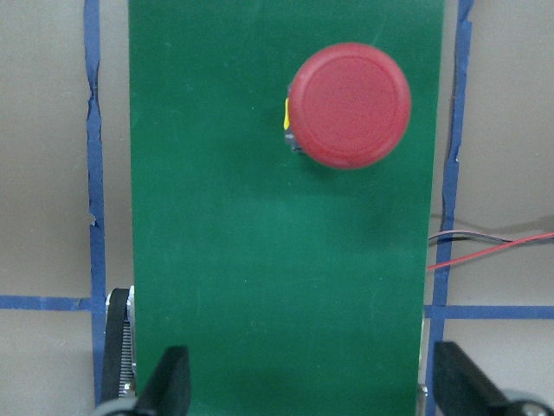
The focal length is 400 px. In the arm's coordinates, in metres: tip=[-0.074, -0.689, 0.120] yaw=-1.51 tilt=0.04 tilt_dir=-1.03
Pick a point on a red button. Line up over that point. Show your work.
Red button: at (349, 94)
Spot straight below the gripper: (299, 312)
Offset right in the image ≈ 0.014 m
Offset up in the image ≈ 0.098 m
Image right, in the arm's axes = (cos(yaw), sin(yaw)) = (cos(-1.51), sin(-1.51)) = (0.061, -0.998)
Image up, in the arm's axes = (-sin(yaw), cos(yaw)) = (0.998, 0.061)
Move = offset right × image right + offset up × image up = 0.014 × (0.061, -0.998) + 0.098 × (0.998, 0.061) = (0.099, -0.008) m
New position = tip + move = (-0.074, -0.689) + (0.099, -0.008) = (0.025, -0.697) m
Length of the move = √(0.099² + (-0.008)²) = 0.099 m
Lined up before the move (within 0.02 m)? 0.099 ≥ 0.02, so no
